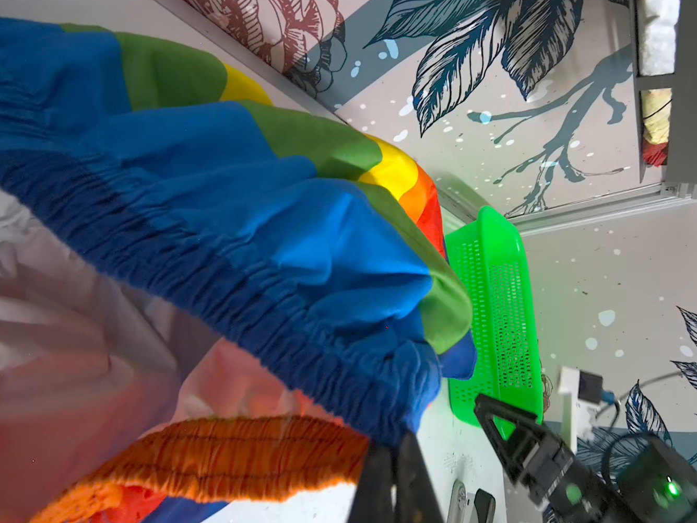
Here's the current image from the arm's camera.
I need to know which of the spot at pixel column 484, row 494 and the spot at pixel column 326, row 46 is farther from the camera. spot at pixel column 484, row 494
For the log: distance between the spot at pixel column 447, row 80 and the spot at pixel column 634, row 490, in mm? Number only. 483
Depth check: is the spot at pixel column 366, row 519 in front of the spot at pixel column 664, row 244 from the camera's point of view? (Y/N) Y
What depth would a depth sensor at the camera report for the spot at pixel column 634, row 490, in mm? Number only. 336
